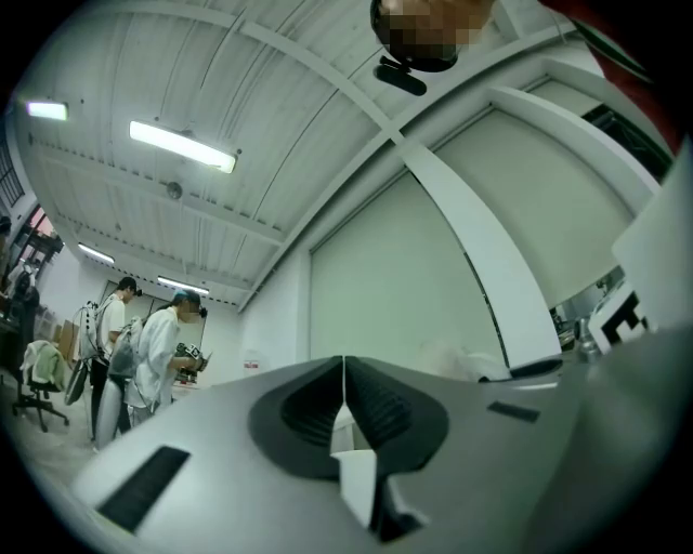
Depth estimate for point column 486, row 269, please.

59.2 cm

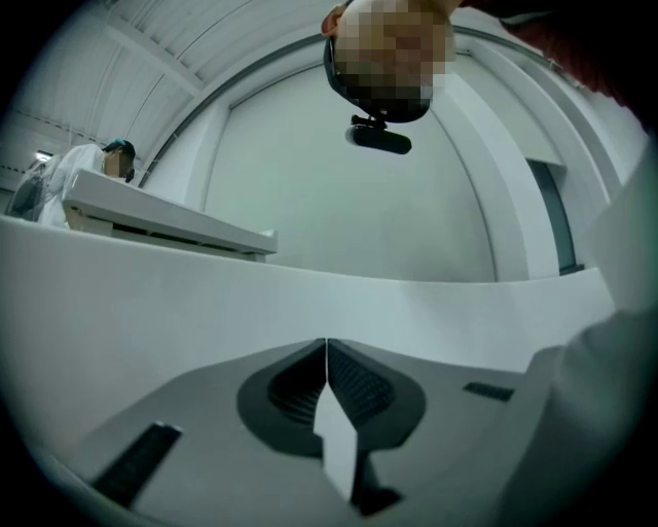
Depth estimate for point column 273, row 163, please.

78.0 cm

